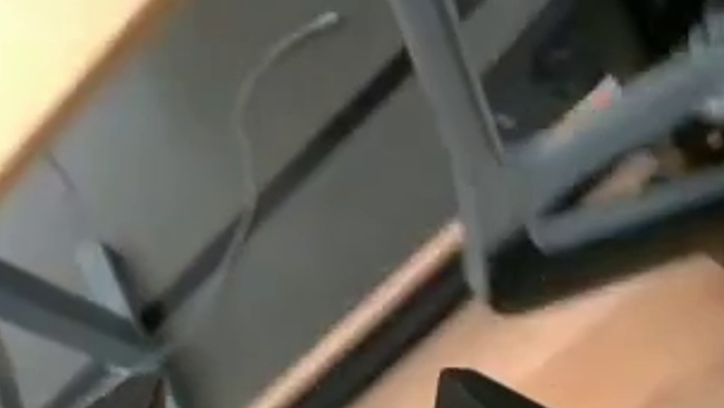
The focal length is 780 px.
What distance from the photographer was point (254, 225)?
166.7 centimetres

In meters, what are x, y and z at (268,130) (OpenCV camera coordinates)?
(-0.217, -0.166, 1.772)

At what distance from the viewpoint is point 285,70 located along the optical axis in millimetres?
1828

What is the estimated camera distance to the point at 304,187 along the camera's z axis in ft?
5.400

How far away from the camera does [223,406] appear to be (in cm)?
149.3

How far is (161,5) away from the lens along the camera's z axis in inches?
29.84

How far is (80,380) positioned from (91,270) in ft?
0.864

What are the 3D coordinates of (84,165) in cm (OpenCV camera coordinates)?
(-76.9, -10.9, 207.4)

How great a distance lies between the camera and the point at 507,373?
15.40 inches

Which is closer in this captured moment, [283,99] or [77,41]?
[77,41]

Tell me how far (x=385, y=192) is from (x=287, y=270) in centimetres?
25.2

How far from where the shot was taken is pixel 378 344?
422mm

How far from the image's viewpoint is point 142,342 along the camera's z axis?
4.917 feet

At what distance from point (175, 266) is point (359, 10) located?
70.3cm

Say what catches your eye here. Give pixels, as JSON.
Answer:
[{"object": "clamp", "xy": [579, 153]}]

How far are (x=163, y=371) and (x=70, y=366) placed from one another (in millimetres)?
283

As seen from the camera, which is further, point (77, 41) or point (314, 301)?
point (314, 301)

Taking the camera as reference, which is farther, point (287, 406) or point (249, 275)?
point (249, 275)
